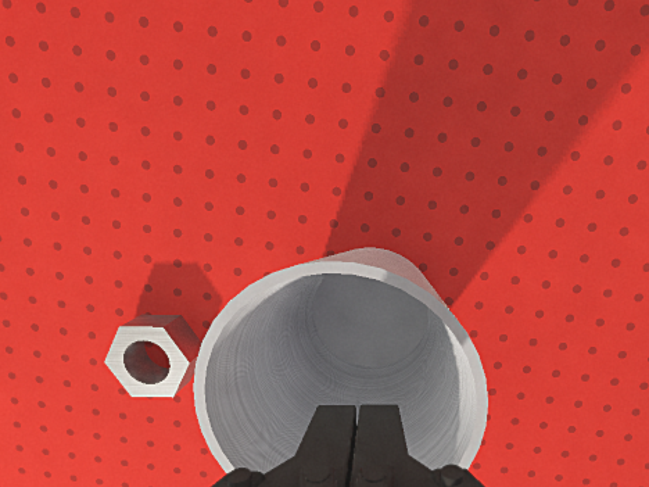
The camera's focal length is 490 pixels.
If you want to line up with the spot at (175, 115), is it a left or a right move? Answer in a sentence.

To line up with the spot at (175, 115), the gripper must shift left.

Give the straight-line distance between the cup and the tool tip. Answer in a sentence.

Measured from the fingertips, the cup is 9.0 centimetres away.

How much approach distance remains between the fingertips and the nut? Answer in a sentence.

Counting only the direction the gripper points, the nut is ahead of the jaw tips by 9.0 centimetres.

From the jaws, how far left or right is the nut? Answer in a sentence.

The left-right offset of the nut with respect to the end effector is 10.4 centimetres left.

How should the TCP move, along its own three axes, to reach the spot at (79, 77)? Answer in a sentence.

In gripper coordinates, the offset from the fingertips to the spot at (79, 77) is 11.4 centimetres left, 9.3 centimetres up and 10.3 centimetres forward.

